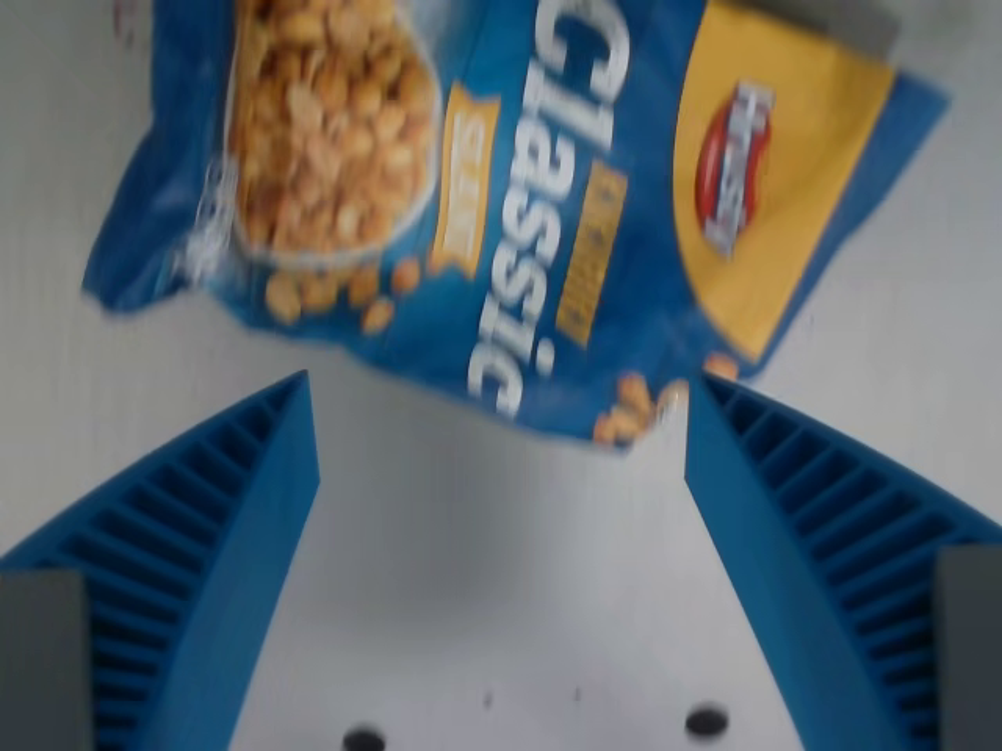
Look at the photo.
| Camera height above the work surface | 30.3 centimetres |
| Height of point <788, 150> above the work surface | 2.8 centimetres |
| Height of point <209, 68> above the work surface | 3.6 centimetres |
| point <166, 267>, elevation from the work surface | 3.6 centimetres |
